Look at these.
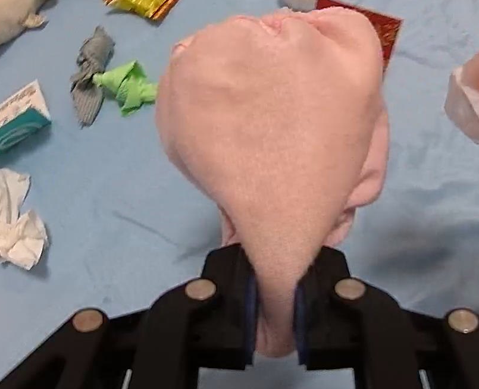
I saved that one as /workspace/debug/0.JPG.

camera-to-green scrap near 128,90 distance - 35.3 cm
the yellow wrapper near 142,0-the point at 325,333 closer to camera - the point at 325,333
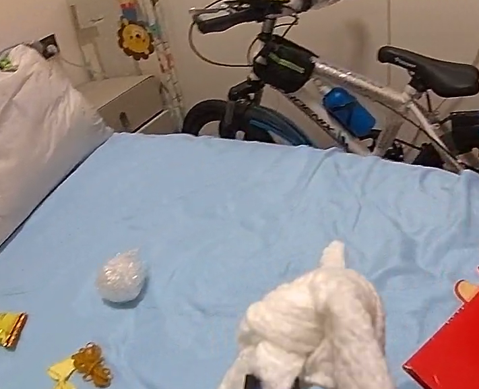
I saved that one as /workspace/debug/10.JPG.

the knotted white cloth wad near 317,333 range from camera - 11.1 cm
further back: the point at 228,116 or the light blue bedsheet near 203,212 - the point at 228,116
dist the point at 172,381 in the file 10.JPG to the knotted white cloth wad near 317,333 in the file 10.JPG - 37.3 cm
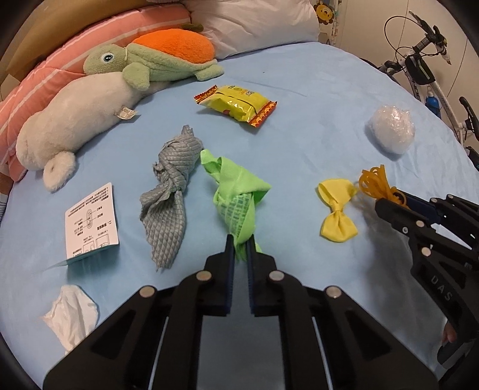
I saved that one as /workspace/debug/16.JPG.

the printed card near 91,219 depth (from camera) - 14.4 cm
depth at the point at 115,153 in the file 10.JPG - 95.6 cm
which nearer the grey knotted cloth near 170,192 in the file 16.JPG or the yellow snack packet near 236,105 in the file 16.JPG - the grey knotted cloth
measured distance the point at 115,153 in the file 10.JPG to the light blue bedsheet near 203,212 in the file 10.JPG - 37.9 cm
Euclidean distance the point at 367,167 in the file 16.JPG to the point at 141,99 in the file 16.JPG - 35.9 cm
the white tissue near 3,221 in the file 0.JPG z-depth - 29.5 cm
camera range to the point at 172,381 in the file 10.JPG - 42.8 cm
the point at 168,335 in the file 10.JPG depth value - 48.6 cm
